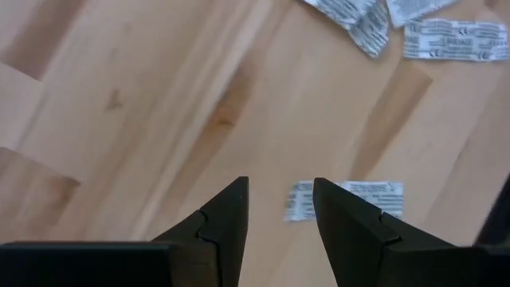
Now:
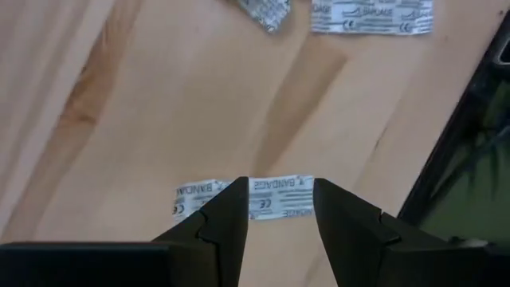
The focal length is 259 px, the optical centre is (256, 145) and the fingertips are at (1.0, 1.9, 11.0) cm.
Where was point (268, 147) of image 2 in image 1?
[365, 155]
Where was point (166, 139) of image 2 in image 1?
[286, 142]
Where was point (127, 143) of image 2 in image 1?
[254, 144]
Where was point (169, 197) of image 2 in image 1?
[283, 193]
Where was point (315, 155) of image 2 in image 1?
[404, 164]
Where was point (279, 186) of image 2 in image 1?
[373, 190]
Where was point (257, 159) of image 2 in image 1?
[355, 165]
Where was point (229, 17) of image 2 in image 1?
[340, 46]
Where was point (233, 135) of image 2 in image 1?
[337, 142]
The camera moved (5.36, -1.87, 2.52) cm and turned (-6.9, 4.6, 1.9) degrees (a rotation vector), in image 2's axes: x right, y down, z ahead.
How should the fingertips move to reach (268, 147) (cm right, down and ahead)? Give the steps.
Same point in image 1: (365, 155)
Lens distortion: small
With the camera's turn undone = (365, 155) rotated by (6.9, -4.6, -1.9) degrees = (341, 121)
Parallax in x = 341 - 268 = 73 px
Pixels from centre = 341 - 256 = 85 px
Depth = (focal length × move right - pixels from centre × move ahead) / parallax = (259 × 5.36 - 85 × 2.52) / 73 = (1388.24 - 214.2) / 73 = 1174.04 / 73 = 16.1 cm
Right of the camera = (x - centre x) × depth / focal length = (268 - 256) × 16.1 / 259 = 0.7 cm
Down from the camera = (y - centre y) × depth / focal length = (147 - 145) × 16.1 / 259 = 0.1 cm
Offset = (right, down, depth) - fingertips = (0.7, 0.1, 16.1) - (1.0, 1.9, 11.0) = (-0.3, -1.8, 5.1) cm
If I closed now, would that point be between the fingertips? no
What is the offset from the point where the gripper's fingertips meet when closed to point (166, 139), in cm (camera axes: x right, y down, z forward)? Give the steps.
Same point in image 1: (286, 142)
Lens distortion: small
With the camera's turn undone = (286, 142) rotated by (6.9, -4.6, -1.9) degrees = (265, 110)
Parallax in x = 265 - 166 = 99 px
Pixels from centre = 265 - 256 = 9 px
Depth = (focal length × move right - pixels from centre × move ahead) / parallax = (259 × 5.36 - 9 × 2.52) / 99 = (1388.24 - 22.68) / 99 = 1365.56 / 99 = 13.8 cm
Right of the camera = (x - centre x) × depth / focal length = (166 - 256) × 13.8 / 259 = -4.8 cm
Down from the camera = (y - centre y) × depth / focal length = (139 - 145) × 13.8 / 259 = -0.3 cm
Offset = (right, down, depth) - fingertips = (-4.8, -0.3, 13.8) - (1.0, 1.9, 11.0) = (-5.8, -2.2, 2.8) cm
If I closed now, would that point be between the fingertips? no
